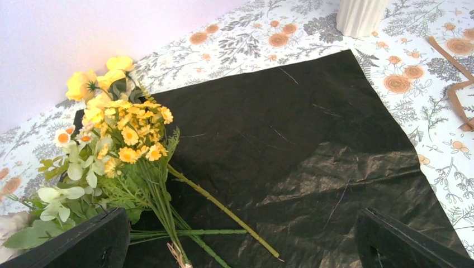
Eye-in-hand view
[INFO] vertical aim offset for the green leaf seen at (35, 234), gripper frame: 132 mm down.
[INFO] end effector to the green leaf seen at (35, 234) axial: 109 mm.
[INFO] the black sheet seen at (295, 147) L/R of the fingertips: Right.
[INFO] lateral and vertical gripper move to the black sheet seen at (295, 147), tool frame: 84 mm right, 107 mm down.
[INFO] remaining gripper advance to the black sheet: 260 mm.
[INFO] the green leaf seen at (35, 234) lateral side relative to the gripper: Left.
